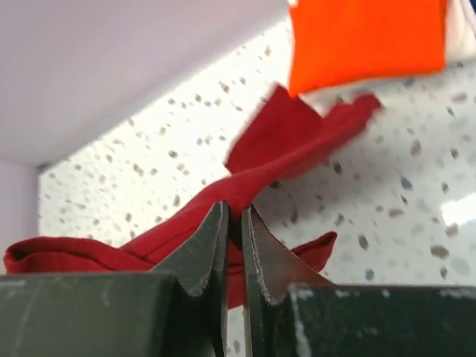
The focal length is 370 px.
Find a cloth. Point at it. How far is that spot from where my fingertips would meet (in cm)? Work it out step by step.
Where the fingertips would meet: at (235, 207), depth ~ 14.9 cm
Cloth: at (367, 21), depth ~ 52.8 cm
Forward = object depth - fingertip depth = 52.8 - 14.9 = 37.9 cm
Right of the fingertips ~ 18.7 cm
Down from the fingertips ~ -22.1 cm
Straight-line distance = sqrt(forward**2 + right**2 + down**2) = sqrt(37.9**2 + 18.7**2 + (-22.1)**2) = 47.7 cm
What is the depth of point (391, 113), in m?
0.56
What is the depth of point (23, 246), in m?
0.19
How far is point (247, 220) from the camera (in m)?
0.12
